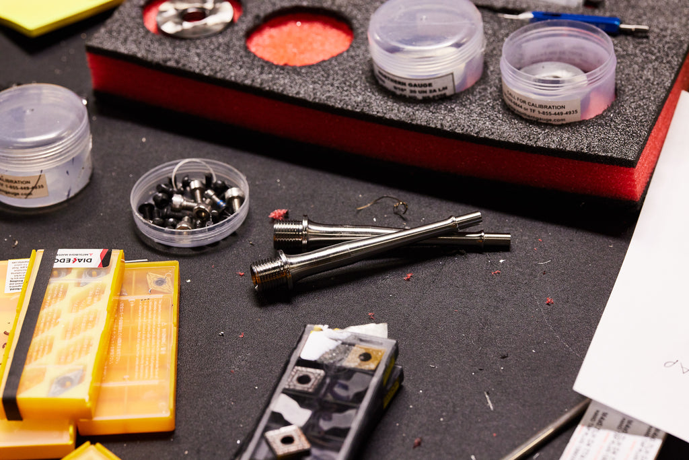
Could you check which is nearer to the camera, the yellow plastic insert case at [140, 354] or the blue handled screwdriver?
the yellow plastic insert case

What's the length of the vector from the yellow plastic insert case at [140, 354] to the small clear plastic dish at [176, 176]?
approximately 13 cm

In this picture, how far from the camera is the clear plastic jar at [558, 72]?
approximately 54 cm

How far off is the small clear plastic dish from whoever took this picture?
approximately 56 cm

Depth to pixel [598, 136], please.
approximately 51 cm

Tell me the distance from the viewpoint to pixel [212, 201].
approximately 53 cm

